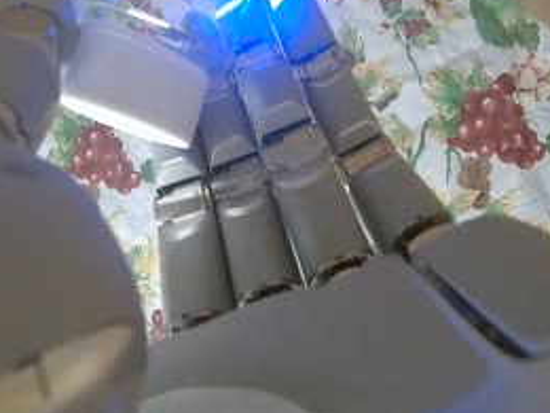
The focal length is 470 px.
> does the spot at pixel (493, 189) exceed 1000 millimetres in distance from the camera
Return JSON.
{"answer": false}
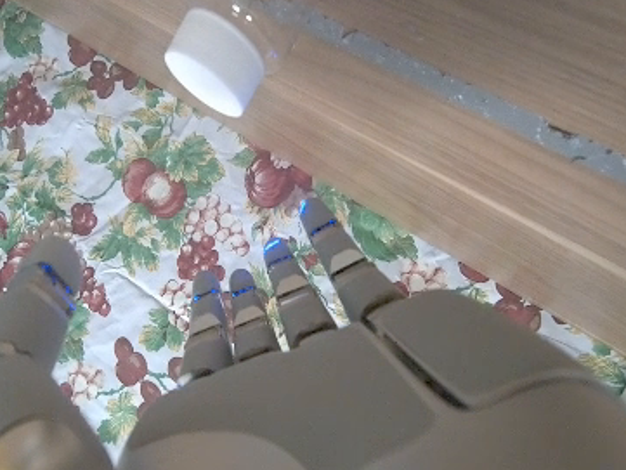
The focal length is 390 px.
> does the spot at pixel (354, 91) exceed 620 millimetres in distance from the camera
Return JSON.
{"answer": false}
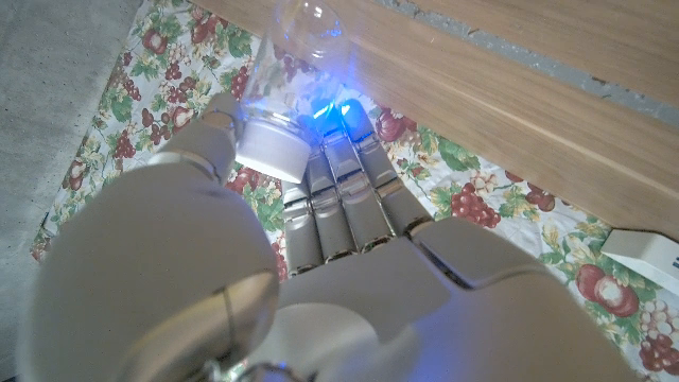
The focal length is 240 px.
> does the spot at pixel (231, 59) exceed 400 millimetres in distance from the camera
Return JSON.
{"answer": true}
